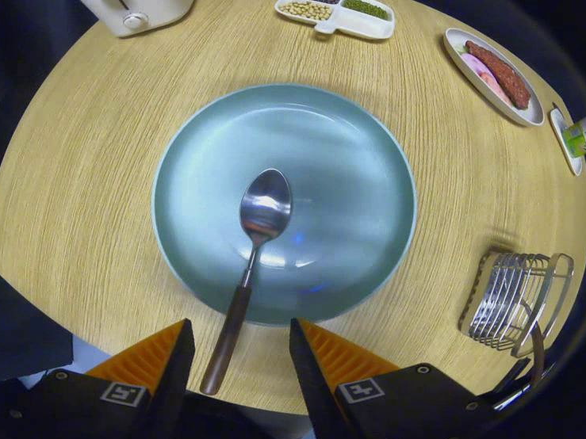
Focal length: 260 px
Which one is farther, camera-wise: the spot at pixel (167,74) or the spoon @ (250,265)? The spot at pixel (167,74).
Which one is farther, camera-wise: the spot at pixel (254,219) or the spot at pixel (218,86)? The spot at pixel (218,86).
If I'm looking through this camera, how far away is the spot at pixel (132,309)? [millimeters] 209 mm.
What's the straight distance from the spot at pixel (132,309) over to the plate @ (360,161)? [millimeters] 271 mm.
Distance from camera to the spot at pixel (201,311): does it exceed 100 mm? Yes.
